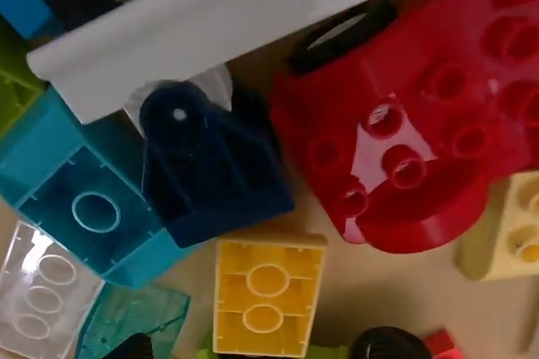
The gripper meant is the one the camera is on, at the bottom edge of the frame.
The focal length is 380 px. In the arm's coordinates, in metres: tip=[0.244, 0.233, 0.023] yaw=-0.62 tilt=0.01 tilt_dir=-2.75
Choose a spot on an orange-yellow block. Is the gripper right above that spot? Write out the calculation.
Orange-yellow block: at (267, 296)
Where the gripper would land: (262, 285)
Error right in the picture: about 0.002 m
Error up in the picture: about -0.004 m
Picture right, in the arm's axes = (cos(yaw), sin(yaw)) = (cos(-0.62), sin(-0.62)) = (0.814, -0.581)
Picture up, in the arm's axes = (-sin(yaw), cos(yaw)) = (0.581, 0.814)
Move = error right * picture right + error up * picture up = 0.002 * (0.814, -0.581) + (-0.004) * (0.581, 0.814) = (-0.001, -0.004) m
New position = tip + move = (0.244, 0.233) + (-0.001, -0.004) = (0.243, 0.229) m
Length of the move = sqrt((-0.001)^2 + (-0.004)^2) = 0.004 m
Lined up (within 0.02 m)? 0.004 < 0.02, so yes
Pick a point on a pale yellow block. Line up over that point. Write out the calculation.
Pale yellow block: at (524, 225)
Where the gripper would land: (262, 285)
Error right in the picture: about 0.077 m
Error up in the picture: about 0.022 m
Picture right, in the arm's axes = (cos(yaw), sin(yaw)) = (cos(-0.62), sin(-0.62)) = (0.814, -0.581)
Picture up, in the arm's axes = (-sin(yaw), cos(yaw)) = (0.581, 0.814)
Move = error right * picture right + error up * picture up = 0.077 * (0.814, -0.581) + 0.022 * (0.581, 0.814) = (0.075, -0.027) m
New position = tip + move = (0.244, 0.233) + (0.075, -0.027) = (0.319, 0.206) m
Length of the move = sqrt(0.075^2 + (-0.027)^2) = 0.080 m
Already lined up (within 0.02 m)? 0.080 >= 0.02, so no
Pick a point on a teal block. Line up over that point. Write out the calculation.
Teal block: at (89, 206)
Where the gripper would land: (262, 285)
Error right in the picture: about -0.046 m
Error up in the picture: about 0.031 m
Picture right, in the arm's axes = (cos(yaw), sin(yaw)) = (cos(-0.62), sin(-0.62)) = (0.814, -0.581)
Picture up, in the arm's axes = (-sin(yaw), cos(yaw)) = (0.581, 0.814)
Move = error right * picture right + error up * picture up = -0.046 * (0.814, -0.581) + 0.031 * (0.581, 0.814) = (-0.019, 0.052) m
New position = tip + move = (0.244, 0.233) + (-0.019, 0.052) = (0.225, 0.285) m
Length of the move = sqrt((-0.019)^2 + 0.052^2) = 0.055 m
Already lined up (within 0.02 m)? 0.055 >= 0.02, so no
